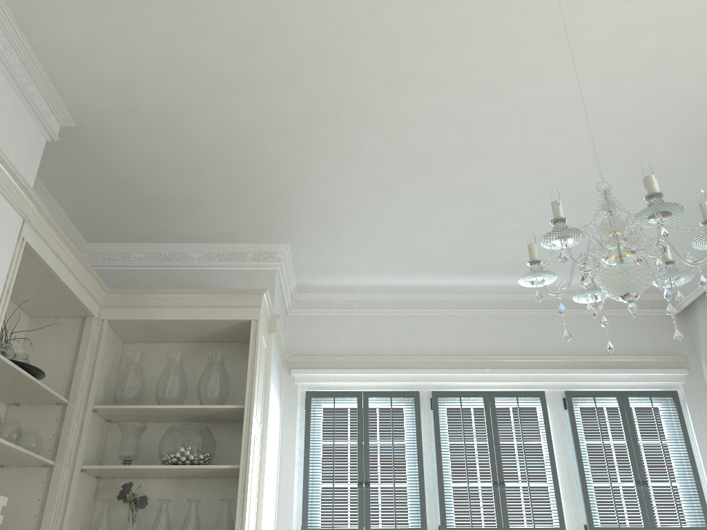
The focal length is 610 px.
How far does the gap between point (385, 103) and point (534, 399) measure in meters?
2.77

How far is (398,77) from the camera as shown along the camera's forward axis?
289cm

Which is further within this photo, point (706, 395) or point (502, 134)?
point (706, 395)

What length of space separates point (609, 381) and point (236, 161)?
10.8 feet

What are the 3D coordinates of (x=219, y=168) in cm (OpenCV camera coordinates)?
(-77, -55, 351)

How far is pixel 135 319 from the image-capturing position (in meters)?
3.65

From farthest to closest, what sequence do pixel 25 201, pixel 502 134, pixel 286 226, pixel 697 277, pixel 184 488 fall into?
pixel 697 277
pixel 286 226
pixel 184 488
pixel 502 134
pixel 25 201

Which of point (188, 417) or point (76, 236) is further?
point (76, 236)

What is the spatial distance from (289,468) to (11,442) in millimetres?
1999

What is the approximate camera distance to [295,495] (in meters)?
4.35

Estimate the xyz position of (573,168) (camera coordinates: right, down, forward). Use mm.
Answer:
(1267, -555, 3528)

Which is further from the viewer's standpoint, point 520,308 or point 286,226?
point 520,308

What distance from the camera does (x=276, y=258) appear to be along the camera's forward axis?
14.0 feet

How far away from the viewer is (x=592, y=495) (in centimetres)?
438

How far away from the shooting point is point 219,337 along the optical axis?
3.90m

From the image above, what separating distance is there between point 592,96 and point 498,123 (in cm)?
46

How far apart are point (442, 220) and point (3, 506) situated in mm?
2958

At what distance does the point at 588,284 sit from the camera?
1.92 m

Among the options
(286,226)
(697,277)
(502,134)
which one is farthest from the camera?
(697,277)

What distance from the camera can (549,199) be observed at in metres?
3.80

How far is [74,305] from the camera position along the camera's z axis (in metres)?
3.46

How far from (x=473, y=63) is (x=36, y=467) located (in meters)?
3.00

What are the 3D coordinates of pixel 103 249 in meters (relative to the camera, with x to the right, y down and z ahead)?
(-1.74, -0.11, 4.27)
